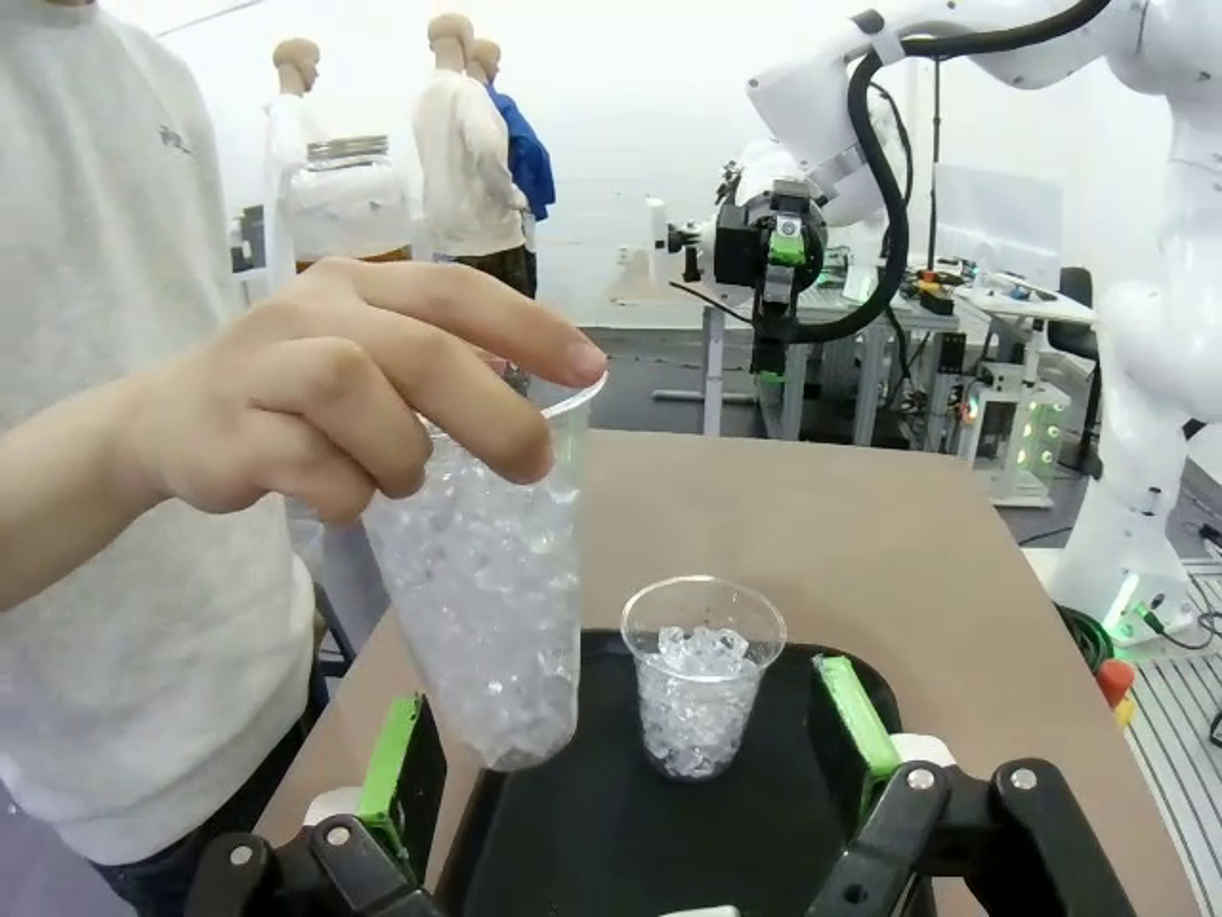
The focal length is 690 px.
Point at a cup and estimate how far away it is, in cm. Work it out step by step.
Position in the image: (701, 635)
Endpoints: (647, 757), (723, 582)
Size in pixels = √((723 − 647)² + (757 − 582)²) = 191 px
True size ≈ 12.0 cm
Depth = focal length × true size / size in pixels = 690 × 12.0 / 191 = 43.4 cm
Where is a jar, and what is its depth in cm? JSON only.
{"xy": [350, 209], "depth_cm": 75.0}
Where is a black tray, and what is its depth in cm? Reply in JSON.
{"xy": [583, 835], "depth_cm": 36.8}
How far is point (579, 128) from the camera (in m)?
3.532
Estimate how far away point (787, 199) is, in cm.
44.1
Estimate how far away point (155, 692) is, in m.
0.335
